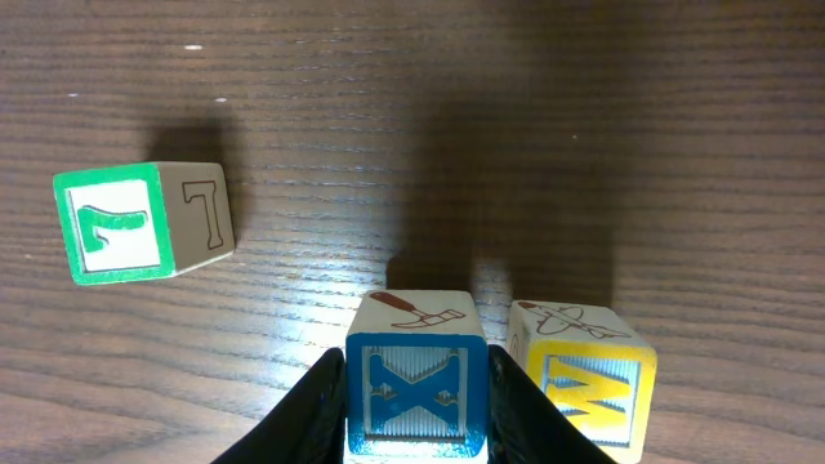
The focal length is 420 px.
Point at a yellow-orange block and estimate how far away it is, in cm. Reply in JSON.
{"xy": [585, 358], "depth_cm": 9.8}
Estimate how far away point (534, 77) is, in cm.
11.9
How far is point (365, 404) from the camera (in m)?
0.086
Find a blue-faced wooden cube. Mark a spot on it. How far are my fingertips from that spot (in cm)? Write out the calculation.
Where the fingertips would meet: at (407, 383), depth ~ 9.5 cm
Blue-faced wooden cube: at (417, 343), depth ~ 8.7 cm
Ahead = object depth - fingertip depth = 8.7 - 9.5 = -0.8 cm
Right of the fingertips ~ 0.2 cm
Down from the fingertips ~ -1.1 cm
Total distance = sqrt(ahead**2 + right**2 + down**2) = sqrt((-0.8)**2 + 0.2**2 + (-1.1)**2) = 1.4 cm
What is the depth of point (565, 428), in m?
0.061
